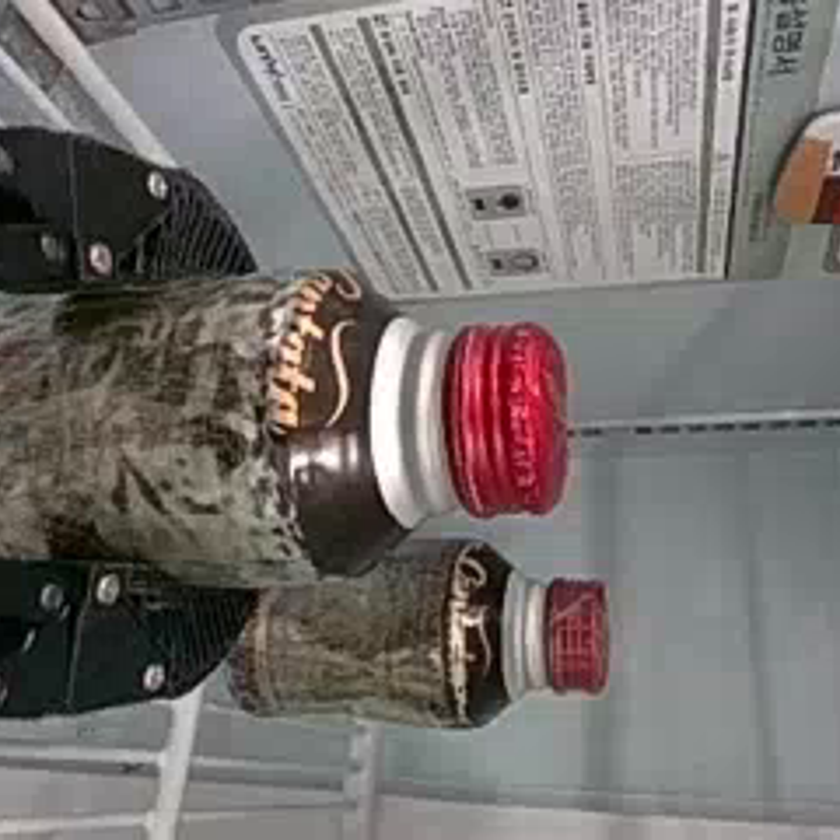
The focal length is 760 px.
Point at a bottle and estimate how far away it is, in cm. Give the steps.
Pixel: (414, 645)
Edges: (418, 544), (418, 726)
Span in the image = 726 − 544 = 182 px
Real span ≈ 5.9 cm
Distance = focal length × real span ÷ span in the image = 760 × 5.9 ÷ 182 = 24.6 cm
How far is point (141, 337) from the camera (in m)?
0.132
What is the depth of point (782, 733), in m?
0.362
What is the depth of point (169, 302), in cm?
13.6
